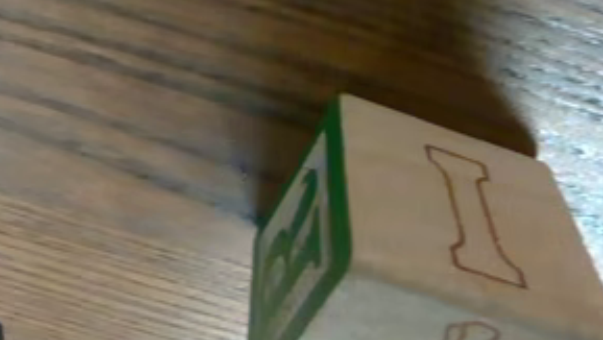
Relative to the camera, pixel column 228, row 268 sits at a depth of 11.2 cm.
Along the camera's viewing axis, pixel column 339, row 299 is 6.9 cm out.
Seen from the camera, pixel column 167, row 209 lies at a depth of 10.4 cm.
Along the camera's viewing axis, pixel column 117, row 9 is 8.1 cm out.
